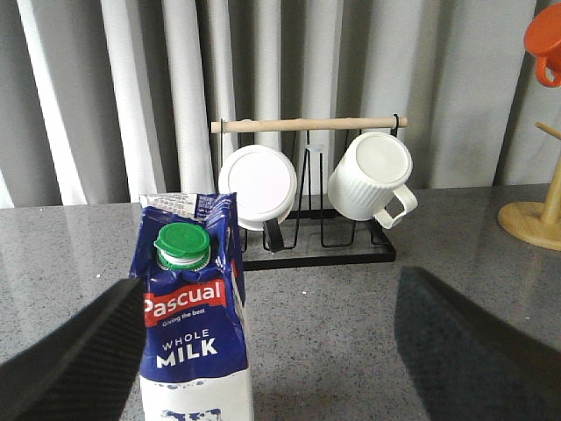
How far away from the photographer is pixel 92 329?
85mm

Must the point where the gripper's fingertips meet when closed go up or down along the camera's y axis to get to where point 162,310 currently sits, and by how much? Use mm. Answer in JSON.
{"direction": "down", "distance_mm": 34}

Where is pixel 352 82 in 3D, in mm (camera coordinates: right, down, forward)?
(115, -175, 691)

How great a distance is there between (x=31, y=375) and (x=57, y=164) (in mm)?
681

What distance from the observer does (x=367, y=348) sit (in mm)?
431

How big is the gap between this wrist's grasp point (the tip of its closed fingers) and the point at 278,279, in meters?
0.417

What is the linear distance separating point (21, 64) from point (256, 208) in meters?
0.448

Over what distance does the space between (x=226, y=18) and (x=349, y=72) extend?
0.680 ft

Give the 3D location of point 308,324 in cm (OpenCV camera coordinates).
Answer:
(2.9, 14.0, 45.9)

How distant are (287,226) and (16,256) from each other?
362 mm

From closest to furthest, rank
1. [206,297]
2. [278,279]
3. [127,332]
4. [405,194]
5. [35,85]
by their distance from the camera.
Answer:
[127,332], [206,297], [405,194], [278,279], [35,85]

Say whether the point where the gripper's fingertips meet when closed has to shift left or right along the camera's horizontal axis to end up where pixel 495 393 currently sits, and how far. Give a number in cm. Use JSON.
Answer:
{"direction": "right", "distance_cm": 3.5}

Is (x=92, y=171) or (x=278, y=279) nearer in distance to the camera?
(x=278, y=279)

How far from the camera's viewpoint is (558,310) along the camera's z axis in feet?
1.622

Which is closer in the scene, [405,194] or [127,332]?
[127,332]

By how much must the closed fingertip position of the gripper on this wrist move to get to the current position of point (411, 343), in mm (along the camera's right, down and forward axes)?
(32, 4, -10)

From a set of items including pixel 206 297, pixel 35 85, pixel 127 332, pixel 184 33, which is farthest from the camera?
pixel 35 85

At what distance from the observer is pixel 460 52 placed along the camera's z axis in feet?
2.191

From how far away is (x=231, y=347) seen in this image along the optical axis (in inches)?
10.53

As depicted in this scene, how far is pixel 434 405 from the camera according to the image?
9.6 centimetres

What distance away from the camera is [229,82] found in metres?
0.634

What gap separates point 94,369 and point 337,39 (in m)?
0.611

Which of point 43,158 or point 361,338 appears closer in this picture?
point 361,338

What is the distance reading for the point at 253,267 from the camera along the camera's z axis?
0.542 metres

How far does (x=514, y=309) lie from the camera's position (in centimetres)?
49.7

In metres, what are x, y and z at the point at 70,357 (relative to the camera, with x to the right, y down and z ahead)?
(-0.036, 0.028, 0.075)

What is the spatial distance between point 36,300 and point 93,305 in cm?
47.5
